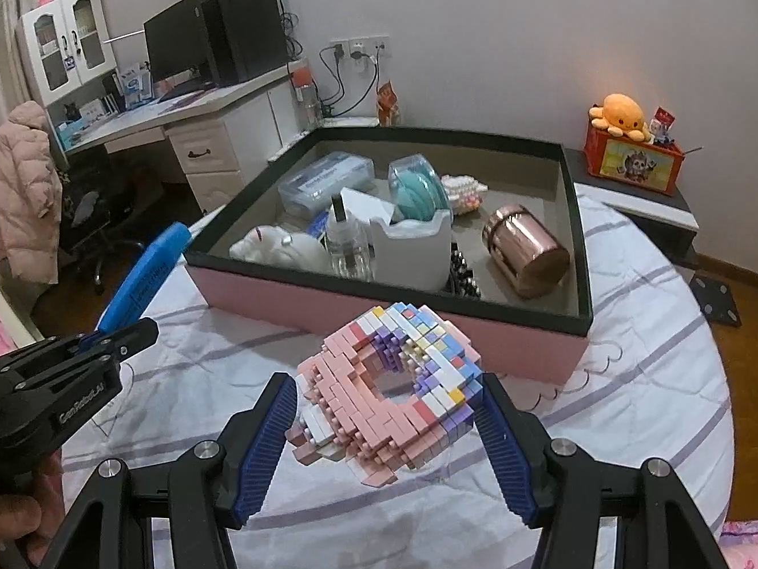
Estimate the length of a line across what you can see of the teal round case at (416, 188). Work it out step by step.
True span ≈ 4.3 cm
Edges: (392, 197), (440, 181)
Span in pixels = √((440 - 392)² + (197 - 181)²) = 51 px
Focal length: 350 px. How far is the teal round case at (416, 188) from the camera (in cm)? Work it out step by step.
Depth = focal length · true span / span in pixels = 350 · 4.3 / 51 = 29.5 cm
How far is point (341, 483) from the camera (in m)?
0.169
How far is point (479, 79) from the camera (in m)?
1.060
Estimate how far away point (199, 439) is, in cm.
19.0
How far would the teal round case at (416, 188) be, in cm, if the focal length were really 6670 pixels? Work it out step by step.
Depth = focal length · true span / span in pixels = 6670 · 4.3 / 51 = 562.4 cm
